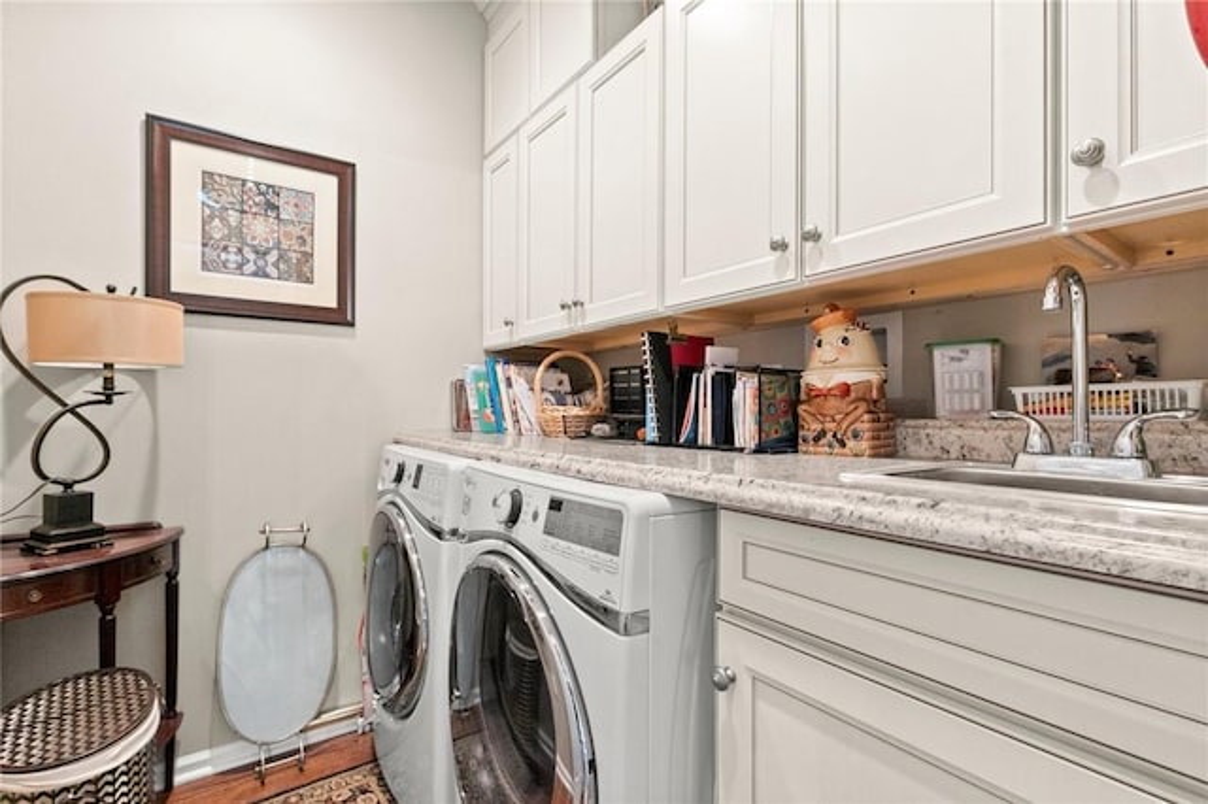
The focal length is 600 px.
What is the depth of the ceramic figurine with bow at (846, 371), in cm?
127.3
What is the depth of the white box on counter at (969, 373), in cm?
124.9
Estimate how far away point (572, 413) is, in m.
1.992
